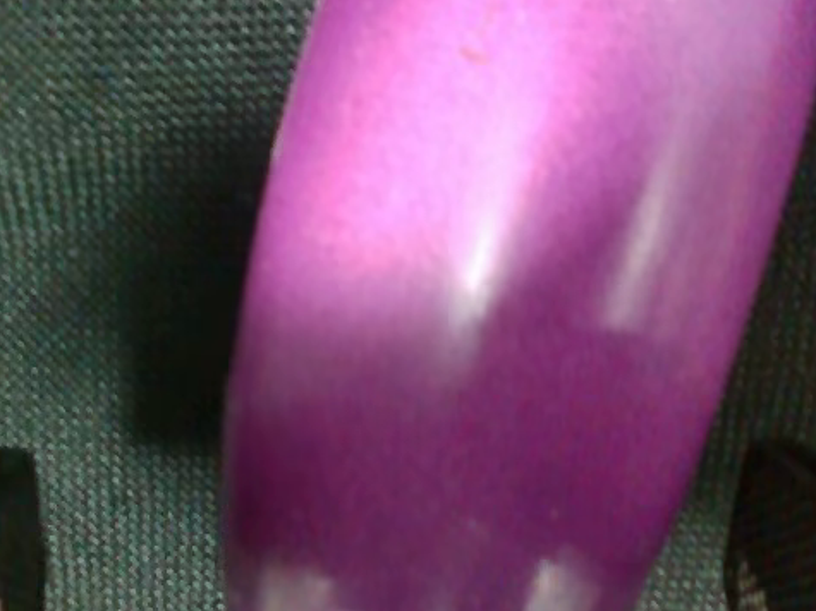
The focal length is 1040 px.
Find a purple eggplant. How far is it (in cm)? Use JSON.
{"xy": [554, 95], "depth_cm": 8.3}
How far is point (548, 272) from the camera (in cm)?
8.7
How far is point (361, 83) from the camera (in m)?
0.090
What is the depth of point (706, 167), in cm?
8.6
